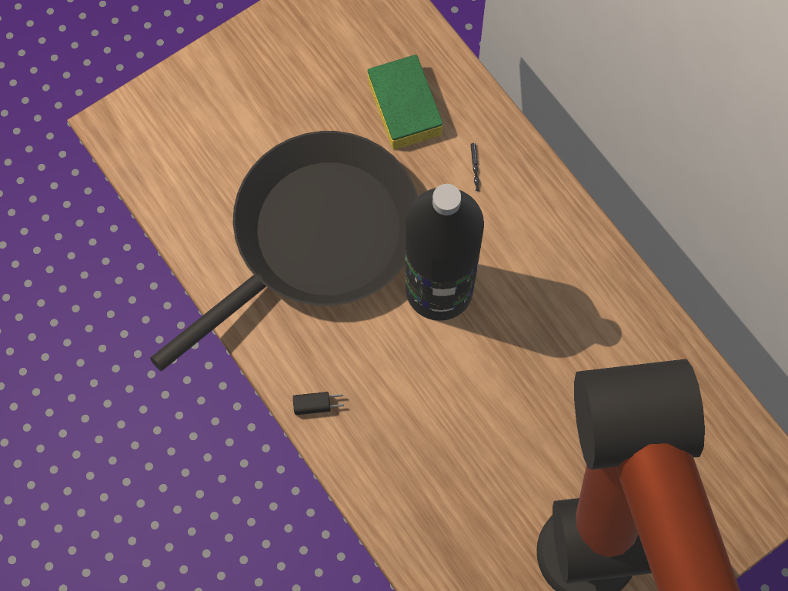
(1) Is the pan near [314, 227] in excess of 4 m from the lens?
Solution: no
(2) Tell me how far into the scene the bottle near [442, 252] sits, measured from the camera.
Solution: 1.4 m
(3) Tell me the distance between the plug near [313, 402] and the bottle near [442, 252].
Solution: 0.3 m
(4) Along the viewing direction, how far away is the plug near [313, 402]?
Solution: 1.6 m
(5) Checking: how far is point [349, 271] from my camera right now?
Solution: 1.7 m
